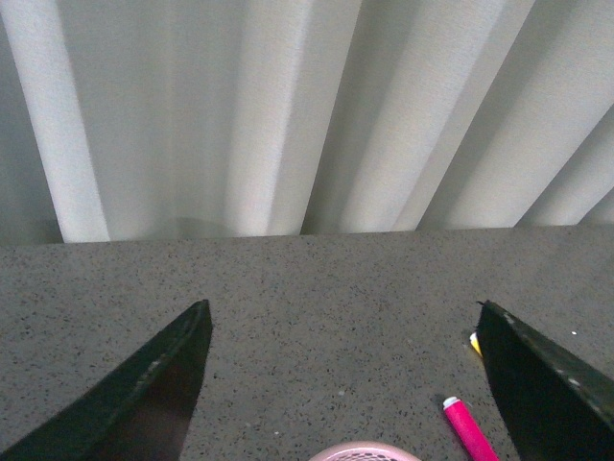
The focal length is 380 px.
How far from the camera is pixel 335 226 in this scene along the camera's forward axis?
48.4 cm

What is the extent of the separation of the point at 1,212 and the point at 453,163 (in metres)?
0.49

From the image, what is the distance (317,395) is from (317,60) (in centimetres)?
26.4

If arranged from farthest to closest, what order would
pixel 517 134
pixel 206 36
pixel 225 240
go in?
pixel 517 134 > pixel 225 240 > pixel 206 36

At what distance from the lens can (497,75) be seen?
40.3cm

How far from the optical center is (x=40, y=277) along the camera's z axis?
32.8cm

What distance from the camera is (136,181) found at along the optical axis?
349 millimetres

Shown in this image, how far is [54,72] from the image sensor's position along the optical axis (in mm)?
252

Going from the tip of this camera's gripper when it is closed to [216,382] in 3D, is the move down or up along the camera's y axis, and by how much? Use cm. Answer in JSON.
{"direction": "down", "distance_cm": 9.0}

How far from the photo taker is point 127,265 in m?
0.36

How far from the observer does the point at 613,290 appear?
0.50m

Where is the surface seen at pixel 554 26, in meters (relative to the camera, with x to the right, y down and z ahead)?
(0.244, -0.206, 0.373)

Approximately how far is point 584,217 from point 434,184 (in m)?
0.35

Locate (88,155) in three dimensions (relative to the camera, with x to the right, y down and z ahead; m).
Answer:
(-0.173, -0.064, 0.301)

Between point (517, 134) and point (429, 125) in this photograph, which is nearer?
point (429, 125)

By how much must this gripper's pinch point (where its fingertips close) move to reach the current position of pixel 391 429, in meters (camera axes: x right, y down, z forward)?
(0.056, 0.127, 0.190)

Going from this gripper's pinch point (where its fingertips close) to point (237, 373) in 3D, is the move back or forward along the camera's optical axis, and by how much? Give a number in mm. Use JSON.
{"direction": "forward", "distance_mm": 198}

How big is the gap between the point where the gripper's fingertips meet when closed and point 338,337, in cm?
25.6

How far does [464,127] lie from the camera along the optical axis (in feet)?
1.33

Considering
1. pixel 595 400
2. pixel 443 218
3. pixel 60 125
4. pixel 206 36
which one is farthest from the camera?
pixel 443 218

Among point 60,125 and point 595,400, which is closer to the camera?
point 595,400

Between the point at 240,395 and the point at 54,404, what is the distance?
0.406 ft

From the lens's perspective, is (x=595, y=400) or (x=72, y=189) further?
(x=72, y=189)

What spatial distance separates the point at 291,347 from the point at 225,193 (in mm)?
176

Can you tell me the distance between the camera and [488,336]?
0.09 m

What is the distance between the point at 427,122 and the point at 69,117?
311 mm

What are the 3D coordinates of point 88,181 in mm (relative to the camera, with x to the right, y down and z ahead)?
(-182, -46, 318)
